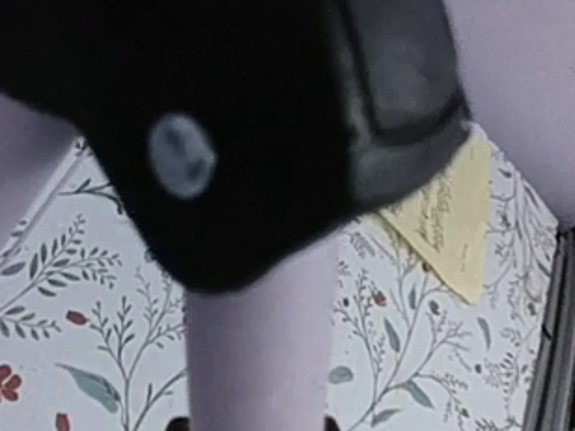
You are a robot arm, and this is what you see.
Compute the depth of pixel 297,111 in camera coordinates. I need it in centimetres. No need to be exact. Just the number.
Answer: 4
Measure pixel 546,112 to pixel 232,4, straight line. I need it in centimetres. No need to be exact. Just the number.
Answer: 71
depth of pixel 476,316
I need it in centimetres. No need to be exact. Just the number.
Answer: 47
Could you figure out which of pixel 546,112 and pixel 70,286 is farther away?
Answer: pixel 546,112
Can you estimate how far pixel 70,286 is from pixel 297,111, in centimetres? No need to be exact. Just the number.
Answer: 25
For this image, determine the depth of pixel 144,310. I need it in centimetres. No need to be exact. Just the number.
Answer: 29
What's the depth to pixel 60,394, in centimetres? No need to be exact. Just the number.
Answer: 25
